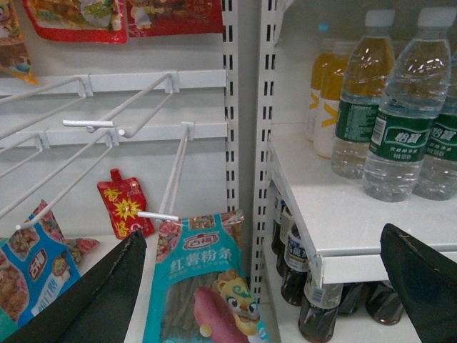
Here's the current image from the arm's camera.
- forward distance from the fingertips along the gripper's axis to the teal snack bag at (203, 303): 9 in.
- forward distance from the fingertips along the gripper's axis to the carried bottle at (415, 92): 10 in.
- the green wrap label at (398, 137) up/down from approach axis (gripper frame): Down 2 in.
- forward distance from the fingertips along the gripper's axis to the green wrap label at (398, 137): 9 in.
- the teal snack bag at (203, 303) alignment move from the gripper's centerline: Left 2 in; down 13 in.
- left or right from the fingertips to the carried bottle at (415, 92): Right.
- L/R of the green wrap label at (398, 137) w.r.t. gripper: Right.
